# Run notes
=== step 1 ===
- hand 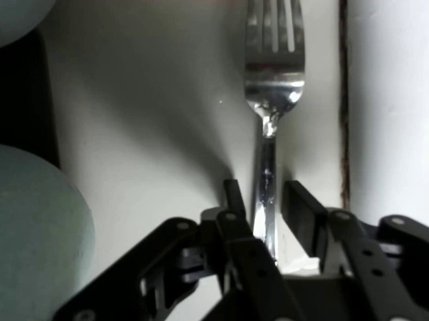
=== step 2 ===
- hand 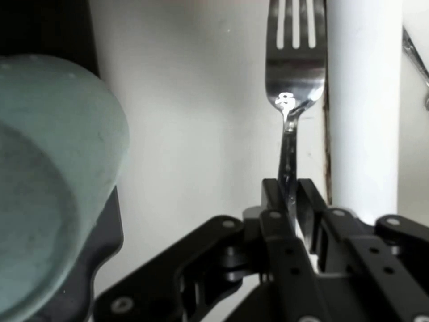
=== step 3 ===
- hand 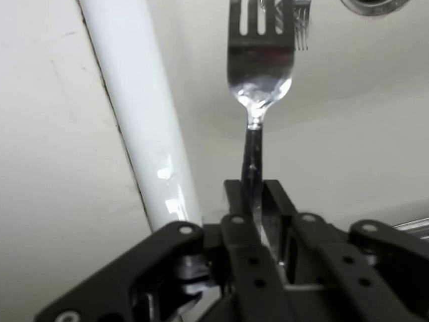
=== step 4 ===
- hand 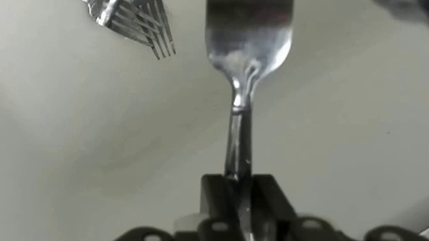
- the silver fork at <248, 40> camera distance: 6.4 inches
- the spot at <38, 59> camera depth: 15.6 inches
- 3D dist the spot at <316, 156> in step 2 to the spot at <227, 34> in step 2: 3.9 inches
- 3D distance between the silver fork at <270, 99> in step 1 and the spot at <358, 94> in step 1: 1.6 inches
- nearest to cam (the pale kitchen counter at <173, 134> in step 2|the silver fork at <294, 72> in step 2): the silver fork
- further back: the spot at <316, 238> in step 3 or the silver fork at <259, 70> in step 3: the silver fork at <259, 70> in step 3
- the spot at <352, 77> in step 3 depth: 19.2 inches
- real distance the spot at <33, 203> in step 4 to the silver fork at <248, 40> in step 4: 10.0 inches
